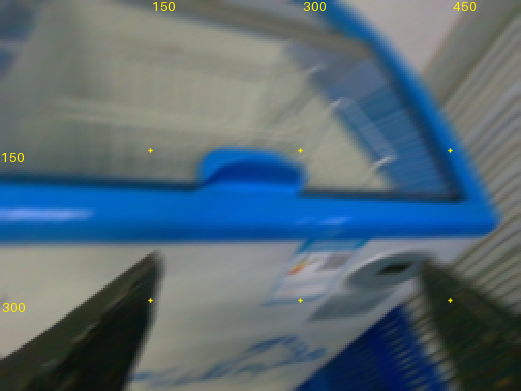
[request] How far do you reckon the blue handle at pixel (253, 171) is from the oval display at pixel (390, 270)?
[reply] 192 mm
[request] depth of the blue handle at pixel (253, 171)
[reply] 233 mm
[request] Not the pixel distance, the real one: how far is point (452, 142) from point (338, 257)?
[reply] 216 mm
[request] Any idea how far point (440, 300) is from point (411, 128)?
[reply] 362 mm
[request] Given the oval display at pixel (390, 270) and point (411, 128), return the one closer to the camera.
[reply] the oval display at pixel (390, 270)
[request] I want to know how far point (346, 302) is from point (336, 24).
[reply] 445 mm
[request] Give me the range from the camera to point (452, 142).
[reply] 377 mm
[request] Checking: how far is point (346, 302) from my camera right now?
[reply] 363 mm
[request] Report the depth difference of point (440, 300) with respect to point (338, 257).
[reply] -197 mm
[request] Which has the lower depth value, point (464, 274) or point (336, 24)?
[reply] point (336, 24)
